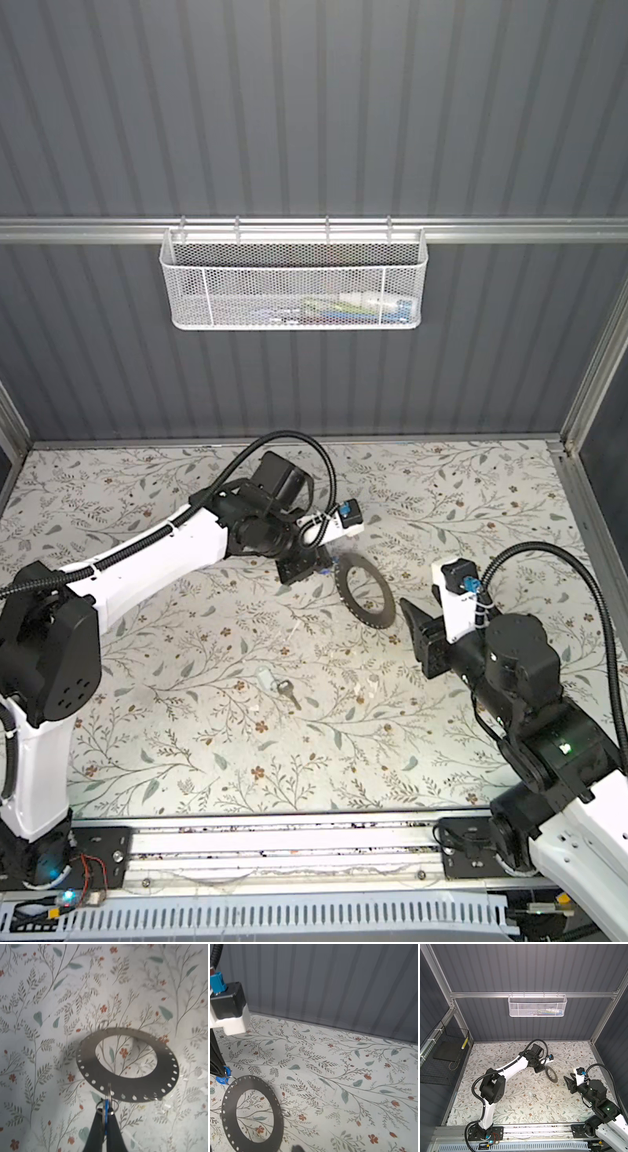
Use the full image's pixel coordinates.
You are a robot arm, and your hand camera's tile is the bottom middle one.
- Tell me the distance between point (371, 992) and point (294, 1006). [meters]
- 0.227 m
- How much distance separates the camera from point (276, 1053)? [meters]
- 0.479 m
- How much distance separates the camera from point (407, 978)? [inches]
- 21.8 in
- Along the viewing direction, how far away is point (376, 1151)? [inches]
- 13.5 in
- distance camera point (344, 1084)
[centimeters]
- 44.7 cm
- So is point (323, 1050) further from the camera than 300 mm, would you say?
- yes
